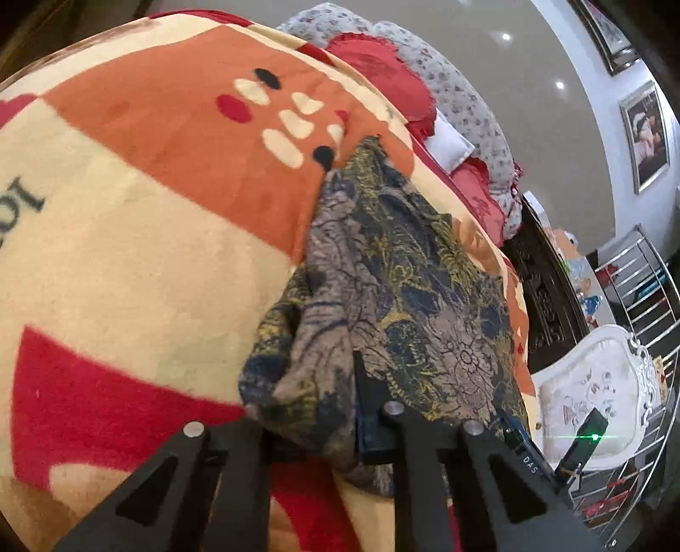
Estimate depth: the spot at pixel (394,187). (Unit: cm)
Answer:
23.7 centimetres
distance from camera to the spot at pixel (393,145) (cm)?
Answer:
27.0 centimetres
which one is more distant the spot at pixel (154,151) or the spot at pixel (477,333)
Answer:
the spot at pixel (477,333)
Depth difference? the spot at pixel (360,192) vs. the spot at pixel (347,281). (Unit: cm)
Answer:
4.3 centimetres
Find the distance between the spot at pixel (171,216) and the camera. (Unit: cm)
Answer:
9.8 centimetres
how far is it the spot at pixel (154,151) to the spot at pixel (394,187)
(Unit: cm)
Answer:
21.1 centimetres
